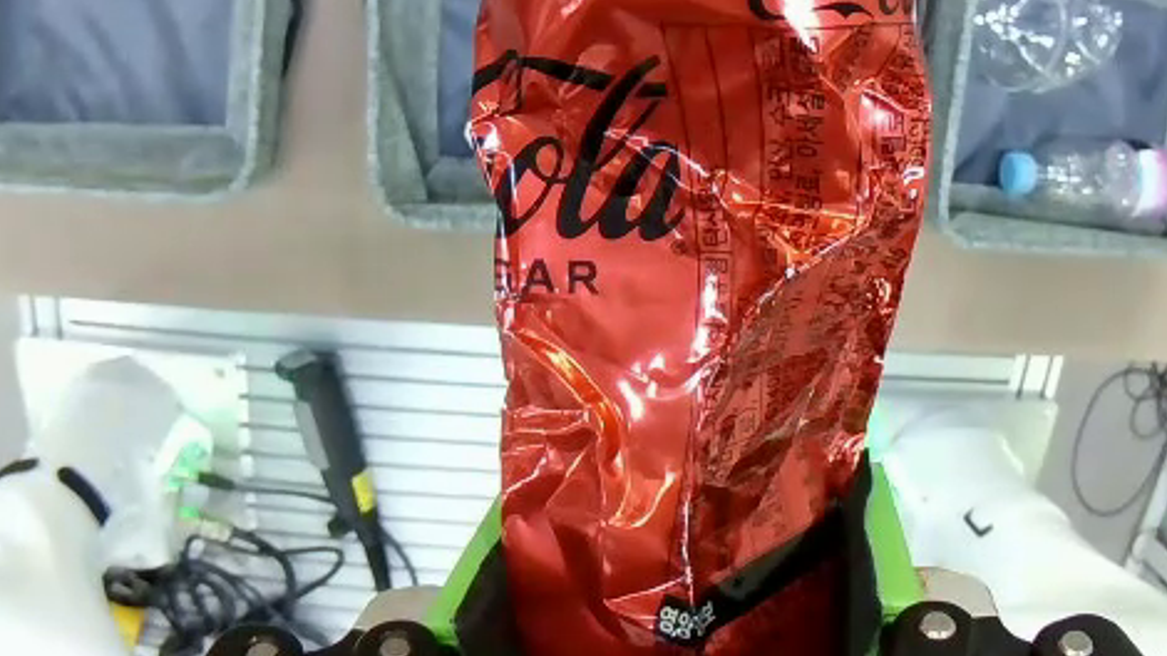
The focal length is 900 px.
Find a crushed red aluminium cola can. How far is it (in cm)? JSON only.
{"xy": [701, 100], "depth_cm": 9.5}
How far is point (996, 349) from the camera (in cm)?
69.9
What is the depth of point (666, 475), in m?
0.106
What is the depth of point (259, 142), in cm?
51.5
